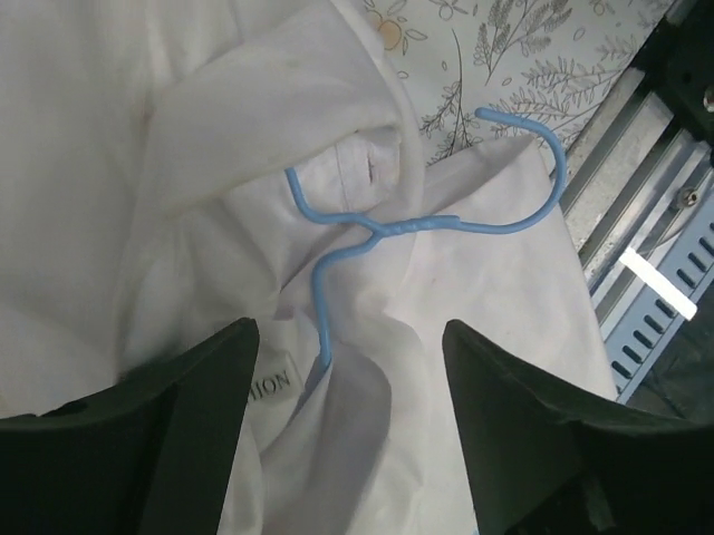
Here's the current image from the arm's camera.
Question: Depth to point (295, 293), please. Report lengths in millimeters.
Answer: 177 mm

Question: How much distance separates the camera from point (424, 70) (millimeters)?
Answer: 202 mm

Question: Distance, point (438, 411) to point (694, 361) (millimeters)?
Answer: 174 mm

